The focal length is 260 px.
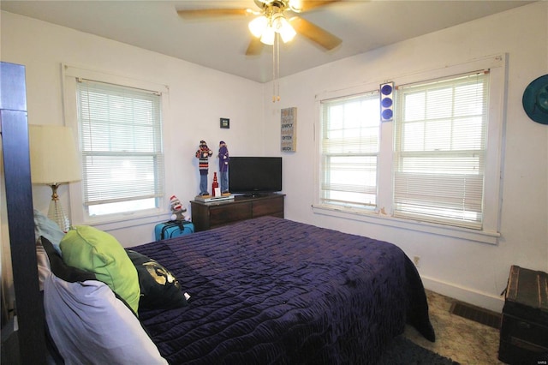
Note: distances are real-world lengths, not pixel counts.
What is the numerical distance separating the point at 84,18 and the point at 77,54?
0.40m

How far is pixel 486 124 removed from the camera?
237 cm

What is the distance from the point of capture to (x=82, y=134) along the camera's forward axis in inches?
105

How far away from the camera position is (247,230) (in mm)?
2479

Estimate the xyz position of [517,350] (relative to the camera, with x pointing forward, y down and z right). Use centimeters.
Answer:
(174, 111, 162)

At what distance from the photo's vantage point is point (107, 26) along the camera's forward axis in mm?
2492

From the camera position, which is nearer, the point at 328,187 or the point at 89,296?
the point at 89,296

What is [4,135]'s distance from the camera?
64cm

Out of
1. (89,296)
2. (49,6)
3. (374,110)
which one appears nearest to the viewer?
(89,296)

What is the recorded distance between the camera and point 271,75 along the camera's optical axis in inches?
157

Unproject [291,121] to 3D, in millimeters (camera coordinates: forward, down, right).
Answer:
(3936, -919, 264)

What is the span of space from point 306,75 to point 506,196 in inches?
106

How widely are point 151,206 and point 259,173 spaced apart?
5.09 ft

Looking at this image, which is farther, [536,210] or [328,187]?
[328,187]

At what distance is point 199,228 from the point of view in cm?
340

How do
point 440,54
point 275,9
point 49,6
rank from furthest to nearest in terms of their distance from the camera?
point 440,54, point 49,6, point 275,9

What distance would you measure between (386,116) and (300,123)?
1.27m

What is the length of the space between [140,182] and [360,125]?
9.02 ft

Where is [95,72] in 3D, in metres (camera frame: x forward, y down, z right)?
(2.69, -1.13, -1.83)

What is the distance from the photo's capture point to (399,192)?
9.71 feet

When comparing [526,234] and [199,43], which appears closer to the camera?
[526,234]

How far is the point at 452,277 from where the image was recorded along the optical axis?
8.64ft

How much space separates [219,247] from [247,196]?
181 cm
